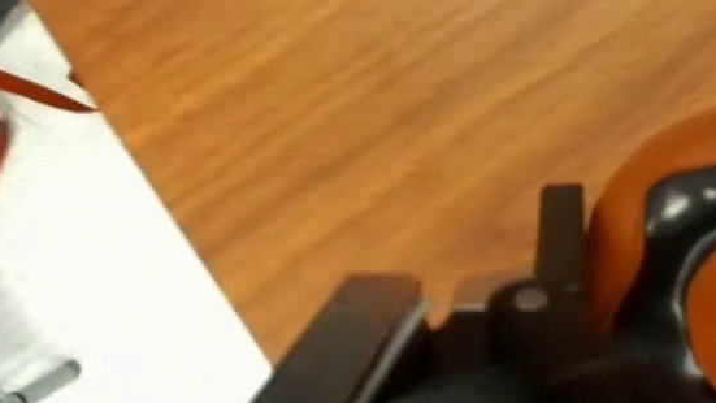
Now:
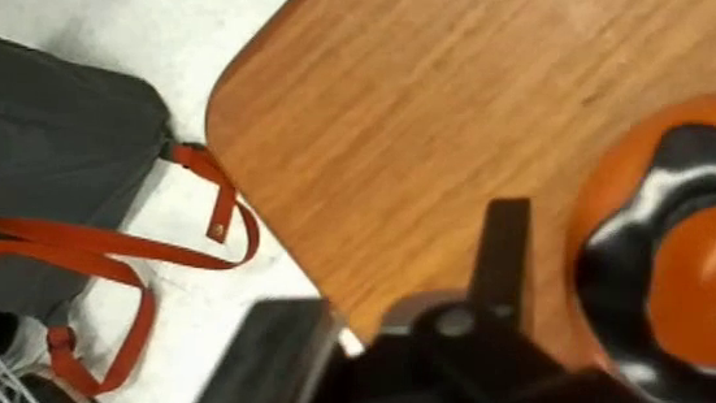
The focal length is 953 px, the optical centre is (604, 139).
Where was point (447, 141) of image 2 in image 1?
[211, 8]
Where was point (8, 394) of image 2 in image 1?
out of view
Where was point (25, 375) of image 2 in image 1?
out of view
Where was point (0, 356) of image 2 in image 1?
out of view
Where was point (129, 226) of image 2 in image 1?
out of view
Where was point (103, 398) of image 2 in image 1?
out of view
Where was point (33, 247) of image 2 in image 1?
out of view
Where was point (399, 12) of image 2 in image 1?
out of view
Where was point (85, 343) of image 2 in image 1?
out of view
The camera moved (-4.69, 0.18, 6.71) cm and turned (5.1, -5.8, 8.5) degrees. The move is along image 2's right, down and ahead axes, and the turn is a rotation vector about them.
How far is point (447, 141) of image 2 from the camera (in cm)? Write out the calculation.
Match in image 1: (211, 8)
Lens distortion: small
With the camera's turn undone = (211, 8) rotated by (-5.1, 5.8, -8.5) degrees = (313, 146)
Disparity in x = 313 - 447 = -134 px
Pixels from centre = 313 - 604 = -291 px
Depth = (focal length × move right - pixels from centre × move ahead) / disparity = (953 × (-4.69) - (-291) × 6.71) / (-134) = (-4469.57 - (-1952.61)) / (-134) = -2516.96 / (-134) = 18.8 cm
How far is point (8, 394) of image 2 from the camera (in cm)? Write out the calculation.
Match in image 1: out of view, so can't triangulate
Depth ≈ 120.7 cm
